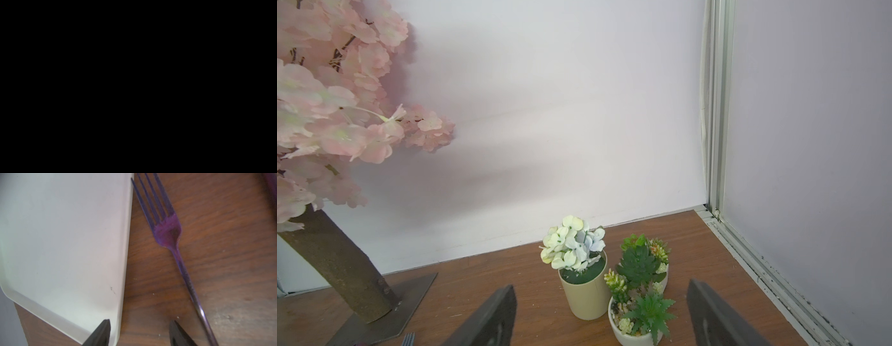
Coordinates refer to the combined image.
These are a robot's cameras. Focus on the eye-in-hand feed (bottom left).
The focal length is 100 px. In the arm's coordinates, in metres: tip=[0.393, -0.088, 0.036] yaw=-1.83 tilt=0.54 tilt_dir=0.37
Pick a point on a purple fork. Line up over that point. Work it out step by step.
Purple fork: at (167, 230)
Going straight down, the gripper lands at: (141, 317)
Error right in the image ≈ 0.027 m
Error up in the image ≈ 0.083 m
Image right, in the arm's axes = (cos(yaw), sin(yaw)) = (cos(-1.83), sin(-1.83)) = (-0.256, -0.967)
Image up, in the arm's axes = (-sin(yaw), cos(yaw)) = (0.967, -0.256)
Move = error right * image right + error up * image up = 0.027 * (-0.256, -0.967) + 0.083 * (0.967, -0.256) = (0.073, -0.047) m
New position = tip + move = (0.393, -0.088) + (0.073, -0.047) = (0.466, -0.135) m
Distance to move = sqrt(0.073^2 + (-0.047)^2) = 0.087 m
Lined up before the move (within 0.02 m)? 0.087 >= 0.02, so no
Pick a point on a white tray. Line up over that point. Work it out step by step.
White tray: at (60, 247)
Going straight down, the gripper lands at: (141, 317)
Error right in the image ≈ -0.132 m
Error up in the image ≈ 0.076 m
Image right, in the arm's axes = (cos(yaw), sin(yaw)) = (cos(-1.83), sin(-1.83)) = (-0.256, -0.967)
Image up, in the arm's axes = (-sin(yaw), cos(yaw)) = (0.967, -0.256)
Move = error right * image right + error up * image up = -0.132 * (-0.256, -0.967) + 0.076 * (0.967, -0.256) = (0.107, 0.108) m
New position = tip + move = (0.393, -0.088) + (0.107, 0.108) = (0.500, 0.020) m
Distance to move = sqrt(0.107^2 + 0.108^2) = 0.152 m
Lined up before the move (within 0.02 m)? 0.152 >= 0.02, so no
